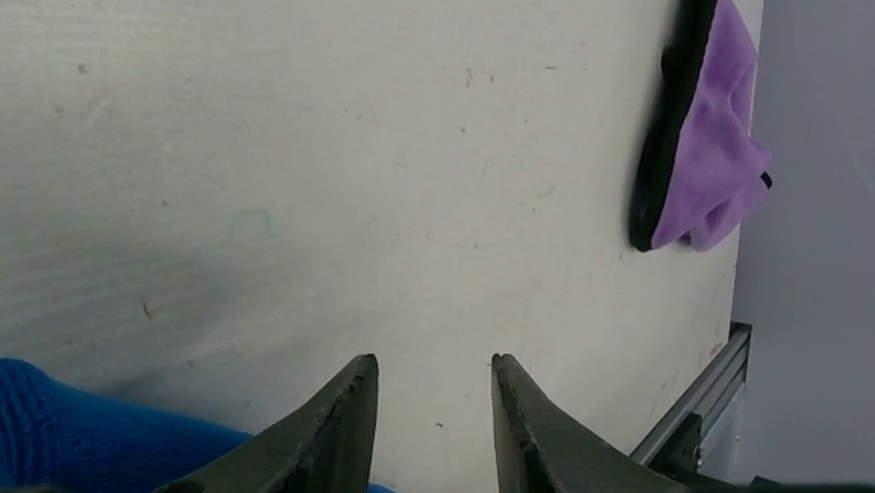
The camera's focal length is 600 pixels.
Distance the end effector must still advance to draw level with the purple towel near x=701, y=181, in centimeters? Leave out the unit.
20.0
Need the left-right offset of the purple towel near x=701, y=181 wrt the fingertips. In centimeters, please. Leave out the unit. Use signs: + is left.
-15.3
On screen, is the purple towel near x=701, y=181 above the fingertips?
yes
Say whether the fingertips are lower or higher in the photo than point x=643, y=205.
lower
